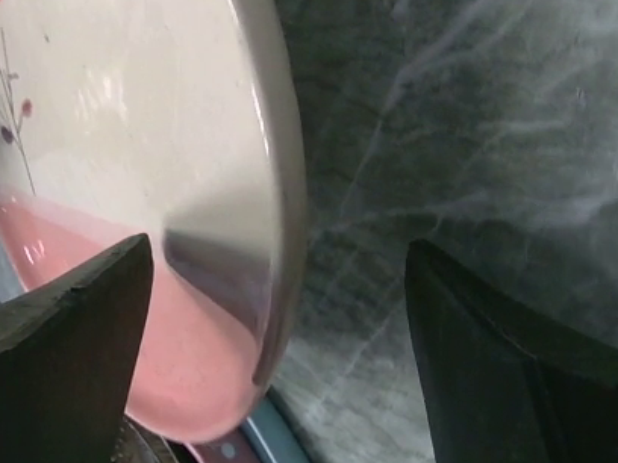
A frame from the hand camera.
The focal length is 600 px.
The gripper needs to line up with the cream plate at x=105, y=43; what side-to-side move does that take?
Roughly 42mm left.
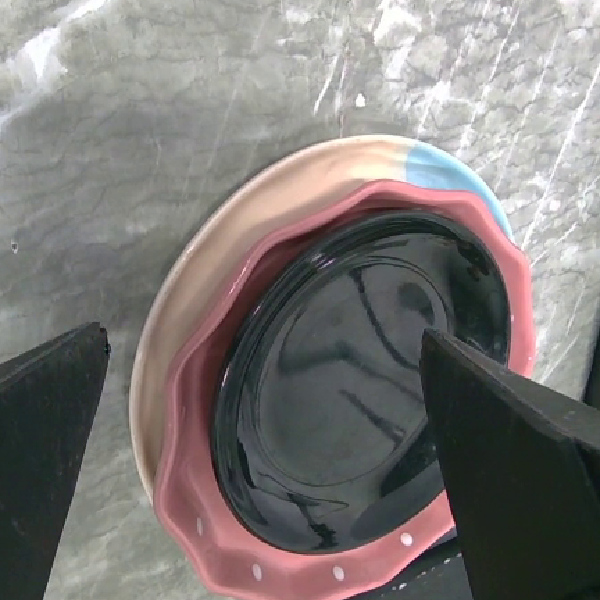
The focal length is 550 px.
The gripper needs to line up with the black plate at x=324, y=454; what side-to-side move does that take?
Roughly 23mm right.
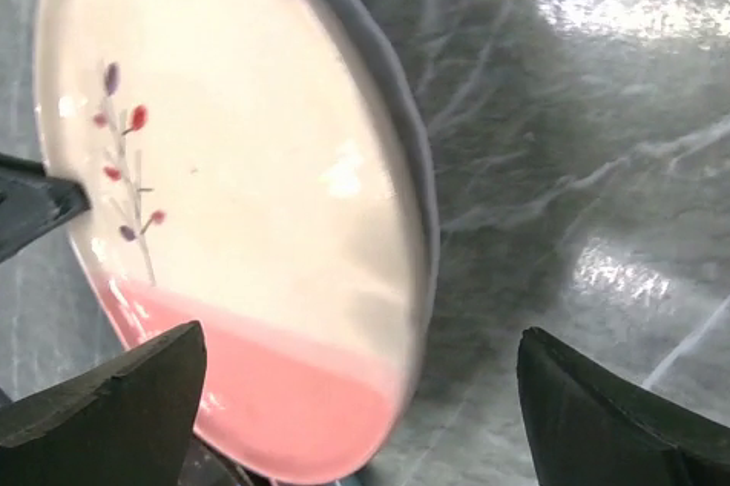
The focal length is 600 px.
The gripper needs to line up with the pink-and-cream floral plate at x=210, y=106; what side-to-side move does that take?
Roughly 51mm left.
